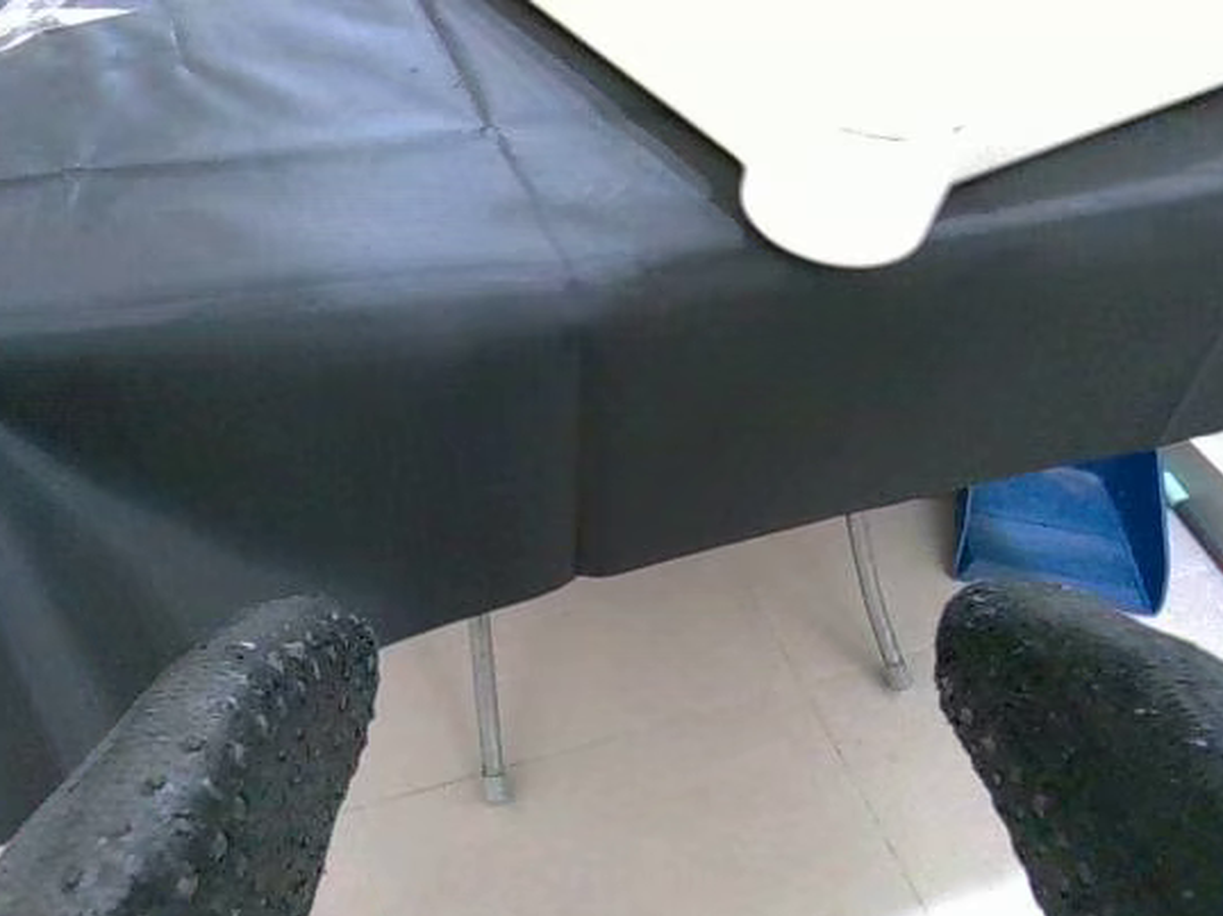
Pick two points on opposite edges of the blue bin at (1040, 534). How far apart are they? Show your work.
Real size ≈ 23.6 cm
Endpoints: (958, 534), (1167, 534)
Size in the image = 1167 − 958 = 209 px
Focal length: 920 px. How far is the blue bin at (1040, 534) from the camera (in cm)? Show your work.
Depth = focal length × real size / size in the image = 920 × 23.6 / 209 = 103.9 cm
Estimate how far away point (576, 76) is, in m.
0.294
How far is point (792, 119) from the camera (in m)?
0.257
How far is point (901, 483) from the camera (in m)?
0.337
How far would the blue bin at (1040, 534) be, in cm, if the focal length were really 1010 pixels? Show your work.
Depth = focal length × real size / size in the image = 1010 × 23.6 / 209 = 114.0 cm
